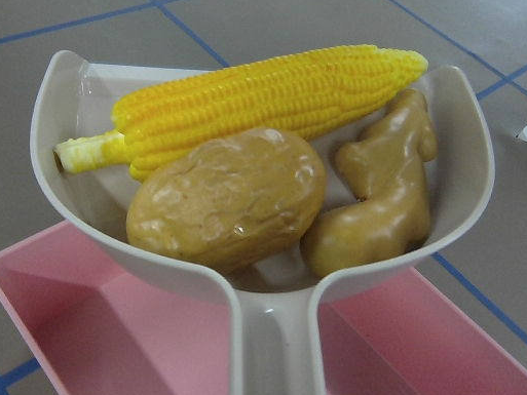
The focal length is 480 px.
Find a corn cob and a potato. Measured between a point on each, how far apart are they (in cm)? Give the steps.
Corn cob: pixel (308, 93), depth ≈ 20.2 cm
Potato: pixel (237, 201), depth ≈ 17.2 cm
Difference across the image ≈ 5.5 cm
Depth difference = 20.2 - 17.2 = 3.0 cm
Total distance = √(difference across the image² + depth difference²) = √(5.5² + 3.0²) = 6.3 cm
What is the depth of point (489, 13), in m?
0.882
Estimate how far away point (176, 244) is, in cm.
16.9
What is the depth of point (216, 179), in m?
0.175
